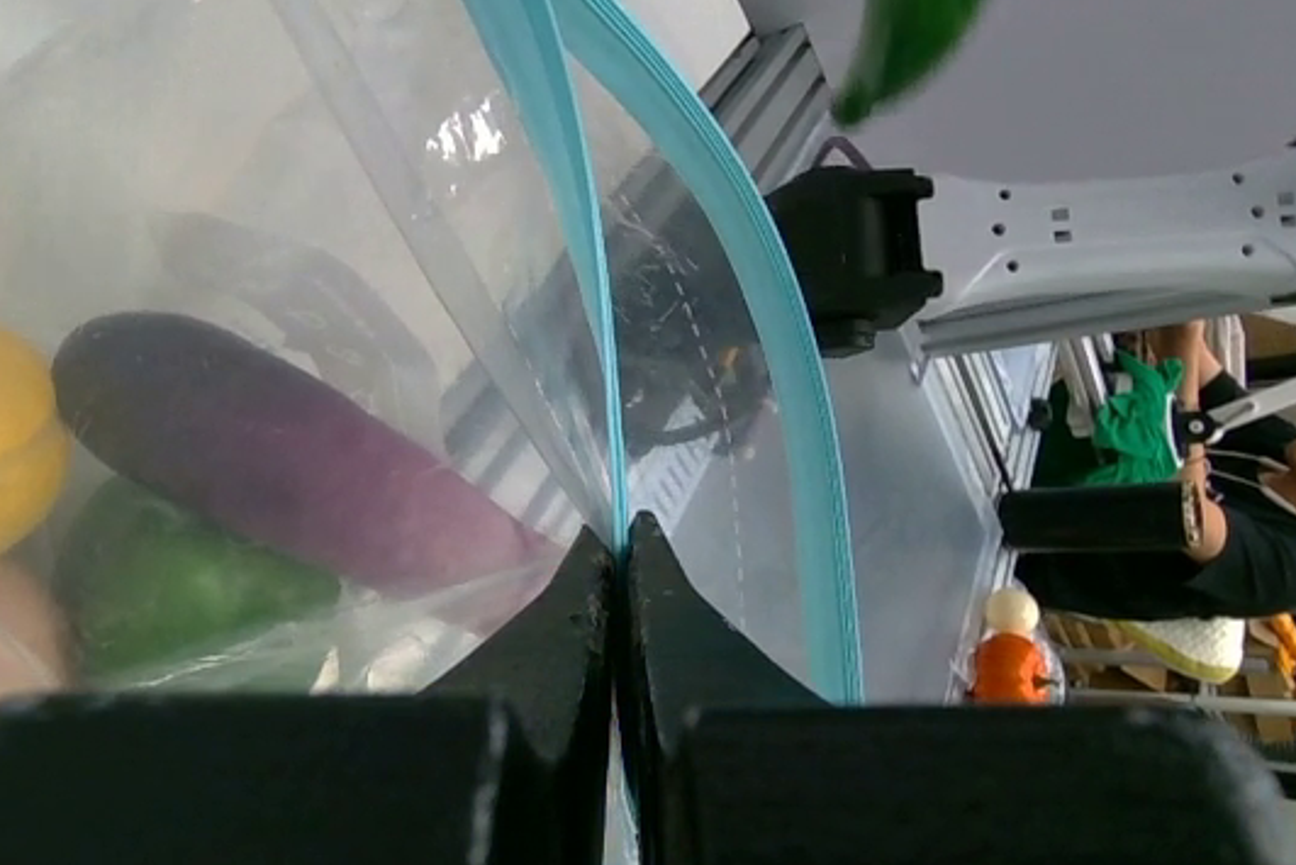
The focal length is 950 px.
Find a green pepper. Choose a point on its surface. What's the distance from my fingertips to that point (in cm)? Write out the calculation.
Where the fingertips would meet: pixel (617, 530), depth ≈ 14.9 cm
Green pepper: pixel (174, 603), depth ≈ 29.4 cm
Ahead = object depth - fingertip depth = 29.4 - 14.9 = 14.5 cm
Right of the fingertips ≈ -14.0 cm
Down from the fingertips ≈ 4.0 cm
Distance = √(ahead² + right² + down²) = √(14.5² + (-14.0)² + 4.0²) = 20.5 cm
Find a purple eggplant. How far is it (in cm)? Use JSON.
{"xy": [186, 408], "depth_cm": 29.8}
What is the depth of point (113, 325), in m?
0.305
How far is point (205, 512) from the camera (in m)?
0.298
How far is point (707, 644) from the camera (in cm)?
9.3
